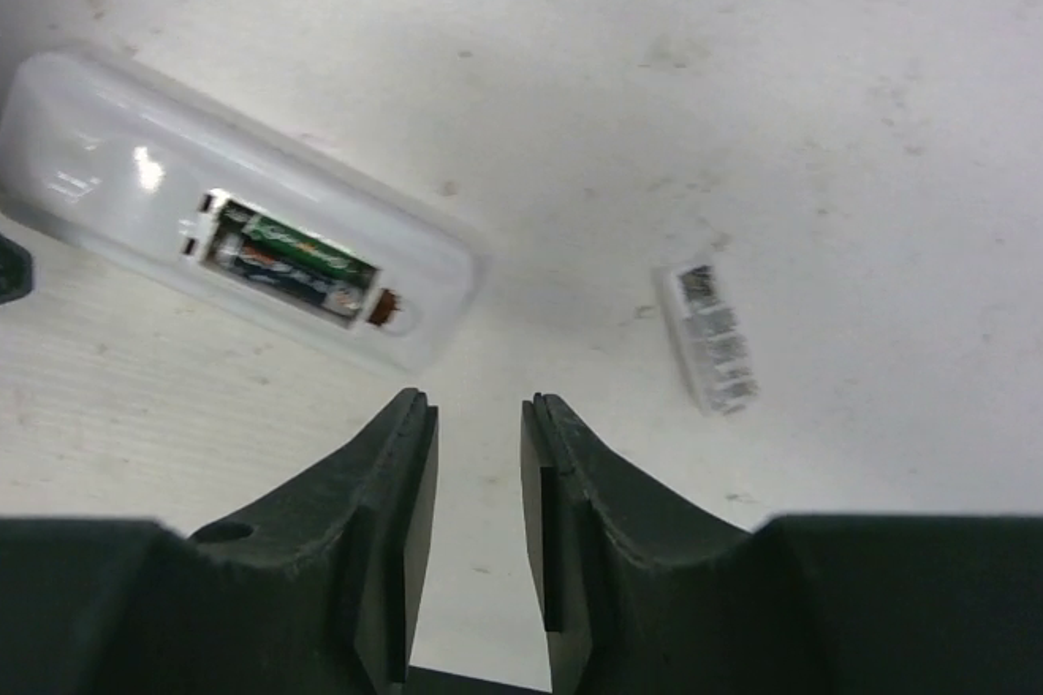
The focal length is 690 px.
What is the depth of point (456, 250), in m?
0.206
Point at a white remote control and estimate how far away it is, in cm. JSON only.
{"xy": [127, 173], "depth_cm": 18.0}
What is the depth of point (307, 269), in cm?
19.7
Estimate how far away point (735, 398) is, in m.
0.247
